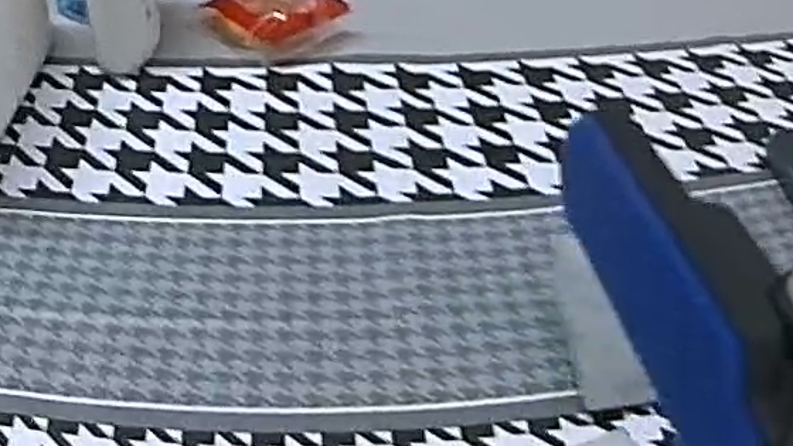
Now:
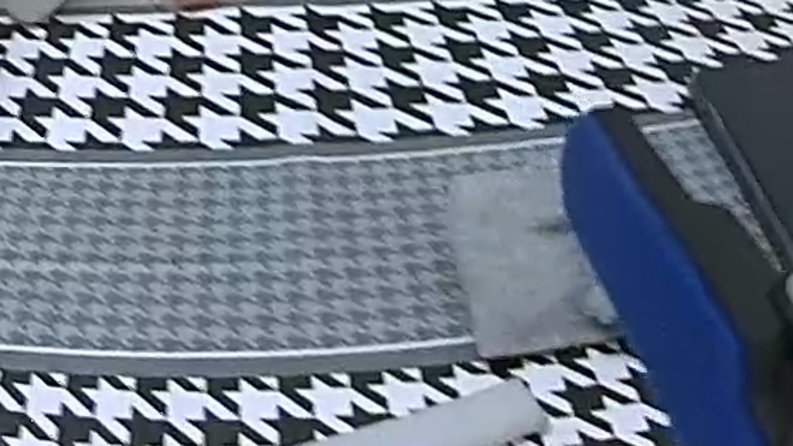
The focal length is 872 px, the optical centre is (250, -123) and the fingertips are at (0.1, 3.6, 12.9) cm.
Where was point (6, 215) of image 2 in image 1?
[109, 270]
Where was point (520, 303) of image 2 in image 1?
[623, 358]
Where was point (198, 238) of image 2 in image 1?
[306, 295]
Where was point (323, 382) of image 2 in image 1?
[436, 436]
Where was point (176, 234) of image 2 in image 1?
[283, 291]
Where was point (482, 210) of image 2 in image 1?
[581, 268]
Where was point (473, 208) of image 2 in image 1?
[573, 267]
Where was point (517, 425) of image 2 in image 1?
out of view
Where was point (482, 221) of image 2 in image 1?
[582, 279]
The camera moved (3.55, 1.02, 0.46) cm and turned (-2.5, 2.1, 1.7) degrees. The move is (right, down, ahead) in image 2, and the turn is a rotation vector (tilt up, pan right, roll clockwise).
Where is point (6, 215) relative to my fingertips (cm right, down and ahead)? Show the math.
In image 1: (109, 270)
Lens distortion: too large to triangulate
Depth ~ 33.6 cm
Right of the camera ~ -10.2 cm
Down from the camera ~ 14.2 cm
From the fingertips = (right, down, depth) - fingertips = (-10.2, 14.2, 33.6) - (0.1, 3.6, 12.9) = (-10.3, 10.6, 20.7) cm
Between the fingers? no
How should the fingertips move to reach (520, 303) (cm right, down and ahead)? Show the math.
In image 1: (623, 358)
Lens distortion: too large to triangulate
Depth ~ 26.1 cm
Right of the camera ~ 9.2 cm
Down from the camera ~ 14.5 cm
From the fingertips = (right, down, depth) - fingertips = (9.2, 14.5, 26.1) - (0.1, 3.6, 12.9) = (9.1, 10.9, 13.2) cm
Between the fingers? no
